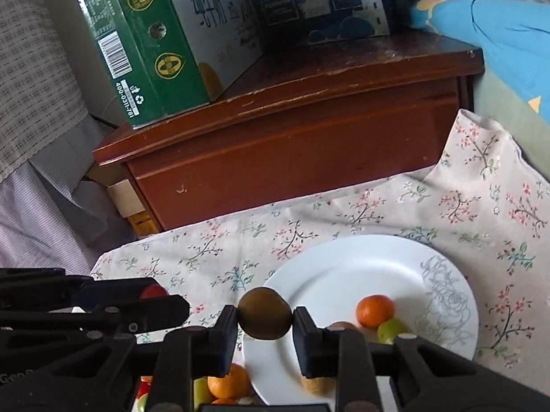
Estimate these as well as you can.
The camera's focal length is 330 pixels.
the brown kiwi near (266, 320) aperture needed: 2.5 cm.
